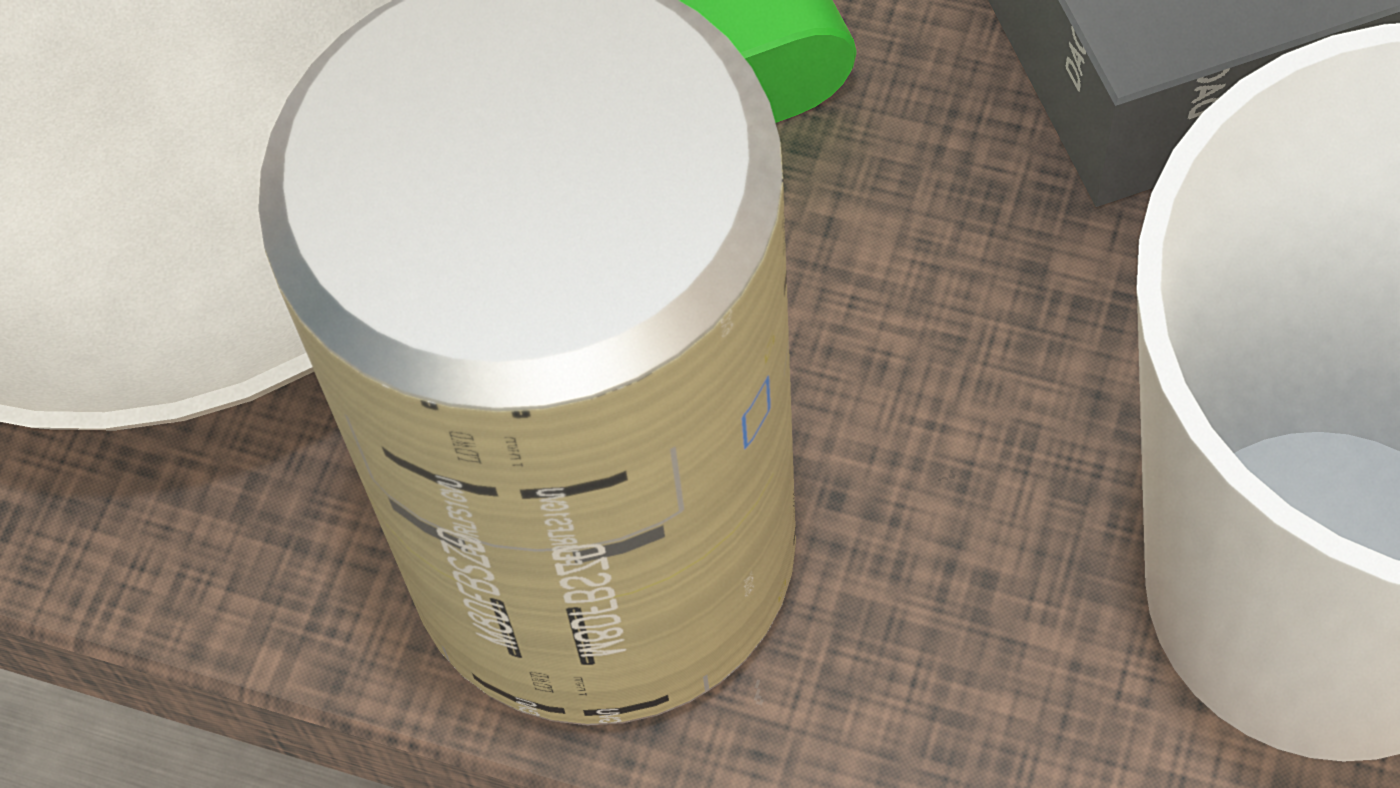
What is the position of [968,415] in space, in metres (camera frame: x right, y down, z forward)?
(0.047, 0.004, 0.400)

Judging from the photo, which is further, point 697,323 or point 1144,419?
point 1144,419

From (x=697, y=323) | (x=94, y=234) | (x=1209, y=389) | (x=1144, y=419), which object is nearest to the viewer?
(x=697, y=323)

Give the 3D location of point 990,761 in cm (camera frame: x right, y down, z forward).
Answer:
(4.7, 6.0, 37.1)

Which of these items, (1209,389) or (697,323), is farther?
(1209,389)

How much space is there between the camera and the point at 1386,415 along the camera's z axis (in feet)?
1.254

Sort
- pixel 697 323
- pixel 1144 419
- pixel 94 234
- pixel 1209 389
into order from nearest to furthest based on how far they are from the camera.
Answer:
1. pixel 697 323
2. pixel 1144 419
3. pixel 1209 389
4. pixel 94 234

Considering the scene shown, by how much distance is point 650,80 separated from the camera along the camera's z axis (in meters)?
0.287

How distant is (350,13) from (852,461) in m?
0.133

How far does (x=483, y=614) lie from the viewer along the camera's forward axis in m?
0.337

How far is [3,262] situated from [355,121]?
158mm

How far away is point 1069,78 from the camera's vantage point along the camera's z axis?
0.407 m

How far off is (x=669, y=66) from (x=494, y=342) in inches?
1.74

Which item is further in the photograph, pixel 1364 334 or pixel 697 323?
pixel 1364 334

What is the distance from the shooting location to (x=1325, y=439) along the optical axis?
38.9 centimetres

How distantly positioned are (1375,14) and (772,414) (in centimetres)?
14.7

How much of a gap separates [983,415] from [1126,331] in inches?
1.21

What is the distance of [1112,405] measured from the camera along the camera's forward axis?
399mm

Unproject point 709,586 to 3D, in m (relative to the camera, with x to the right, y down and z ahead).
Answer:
(0.001, 0.029, 0.338)

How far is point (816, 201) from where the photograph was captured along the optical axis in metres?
0.421

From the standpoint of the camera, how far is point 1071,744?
371 mm

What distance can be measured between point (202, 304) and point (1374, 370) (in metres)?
0.205

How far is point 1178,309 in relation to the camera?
32.9 centimetres
